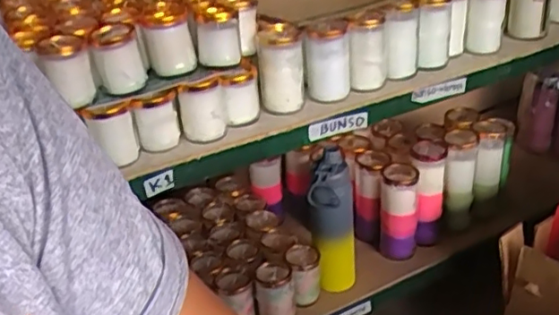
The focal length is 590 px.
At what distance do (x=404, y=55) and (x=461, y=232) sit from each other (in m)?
0.463

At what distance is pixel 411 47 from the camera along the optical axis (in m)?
0.966

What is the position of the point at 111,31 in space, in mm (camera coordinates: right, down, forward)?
(-218, -163, 765)

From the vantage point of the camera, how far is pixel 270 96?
0.888 metres

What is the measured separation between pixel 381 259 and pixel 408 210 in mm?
135

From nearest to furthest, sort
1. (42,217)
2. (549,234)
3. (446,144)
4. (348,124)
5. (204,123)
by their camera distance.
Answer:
(42,217) < (204,123) < (348,124) < (549,234) < (446,144)

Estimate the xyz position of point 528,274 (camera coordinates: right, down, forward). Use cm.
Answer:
(41.3, 19.3, 97.5)

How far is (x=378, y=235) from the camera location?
1226 mm

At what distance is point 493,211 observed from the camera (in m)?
1.257

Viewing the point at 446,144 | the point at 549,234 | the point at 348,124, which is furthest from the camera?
the point at 446,144

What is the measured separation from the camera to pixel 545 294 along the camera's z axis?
966 millimetres

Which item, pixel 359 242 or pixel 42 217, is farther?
pixel 359 242

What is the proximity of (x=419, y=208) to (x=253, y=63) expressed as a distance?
50.8cm

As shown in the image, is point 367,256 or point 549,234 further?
point 367,256

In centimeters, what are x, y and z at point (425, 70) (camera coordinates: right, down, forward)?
(25.0, -14.9, 100.5)

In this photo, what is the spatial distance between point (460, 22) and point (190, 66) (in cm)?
51.9

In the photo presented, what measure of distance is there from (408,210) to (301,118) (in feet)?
1.297

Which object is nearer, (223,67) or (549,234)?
(223,67)

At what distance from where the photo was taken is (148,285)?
27.5 centimetres

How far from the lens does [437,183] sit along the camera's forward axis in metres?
1.171

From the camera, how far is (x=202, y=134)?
80.7 centimetres

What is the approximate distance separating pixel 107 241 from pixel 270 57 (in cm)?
63.3

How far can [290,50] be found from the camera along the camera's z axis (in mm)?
849
